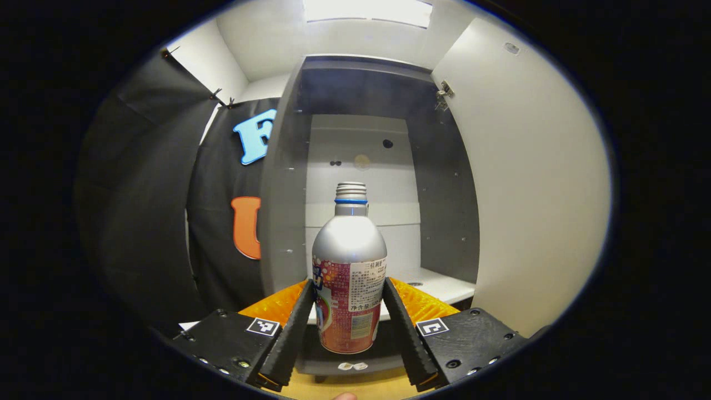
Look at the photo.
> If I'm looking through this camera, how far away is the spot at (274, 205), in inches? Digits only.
8.9
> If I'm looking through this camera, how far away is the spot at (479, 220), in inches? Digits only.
10.4
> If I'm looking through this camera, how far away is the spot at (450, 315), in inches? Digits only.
2.6
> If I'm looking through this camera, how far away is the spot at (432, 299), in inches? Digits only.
3.7
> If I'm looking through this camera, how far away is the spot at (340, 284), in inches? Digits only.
4.3
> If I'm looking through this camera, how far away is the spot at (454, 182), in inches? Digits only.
14.0
